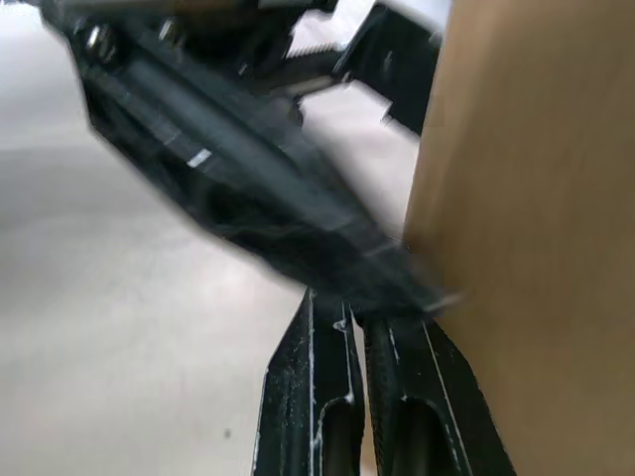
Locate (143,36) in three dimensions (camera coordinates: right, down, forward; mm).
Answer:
(-31, -37, 71)

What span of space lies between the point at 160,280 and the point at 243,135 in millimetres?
127

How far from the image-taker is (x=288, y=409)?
60mm

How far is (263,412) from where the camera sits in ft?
0.20

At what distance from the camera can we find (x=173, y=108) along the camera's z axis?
67mm

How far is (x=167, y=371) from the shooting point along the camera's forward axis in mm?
146

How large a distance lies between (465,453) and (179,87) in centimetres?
7.4

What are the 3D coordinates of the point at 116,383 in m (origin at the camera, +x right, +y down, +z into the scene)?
(-0.072, 0.054, 0.143)

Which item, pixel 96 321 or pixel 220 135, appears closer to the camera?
pixel 220 135

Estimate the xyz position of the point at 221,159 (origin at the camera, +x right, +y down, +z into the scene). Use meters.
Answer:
(-0.015, -0.013, 0.064)

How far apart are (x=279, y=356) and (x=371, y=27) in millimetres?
110

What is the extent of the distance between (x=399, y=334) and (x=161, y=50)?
0.07m

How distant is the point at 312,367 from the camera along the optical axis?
6.4 cm

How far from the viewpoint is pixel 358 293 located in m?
0.07

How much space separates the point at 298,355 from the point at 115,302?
0.420 ft

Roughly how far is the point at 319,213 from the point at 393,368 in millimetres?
28

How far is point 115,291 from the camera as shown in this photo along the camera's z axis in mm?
169

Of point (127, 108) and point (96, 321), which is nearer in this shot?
point (127, 108)

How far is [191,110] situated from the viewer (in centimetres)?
6.7

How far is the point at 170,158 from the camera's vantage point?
67 millimetres
